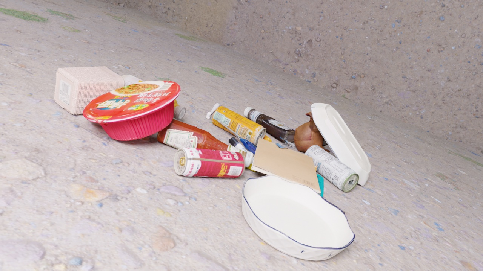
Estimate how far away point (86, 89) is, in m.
0.708
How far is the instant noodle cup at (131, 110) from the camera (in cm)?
69.4
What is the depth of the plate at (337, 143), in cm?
96.4
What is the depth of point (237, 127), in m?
0.917
